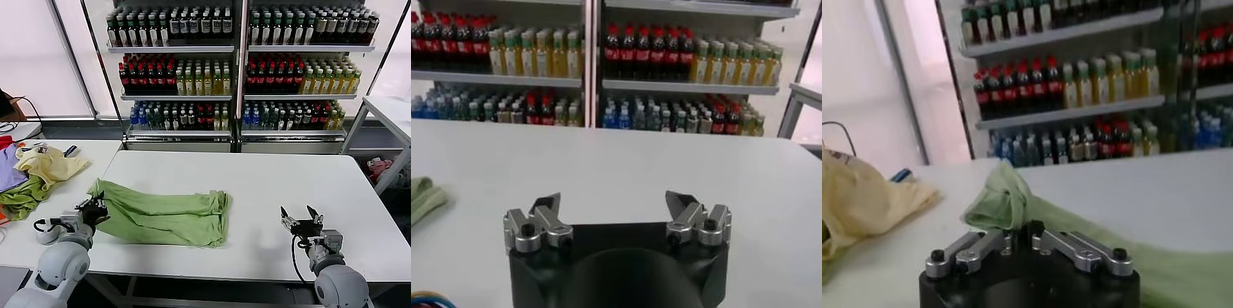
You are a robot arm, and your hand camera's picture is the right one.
(1) What depth would a depth sensor at the camera report for the spot at <1071, 36>? I need it in mm. No need to be exact.
Solution: 1219mm.
(2) What depth would a depth sensor at the camera report for the spot at <887, 237>? I need it in mm. No need to be exact.
Solution: 437mm.
(3) What depth would a depth sensor at the camera report for the spot at <1158, 192>? I need it in mm. No need to be exact.
Solution: 452mm.
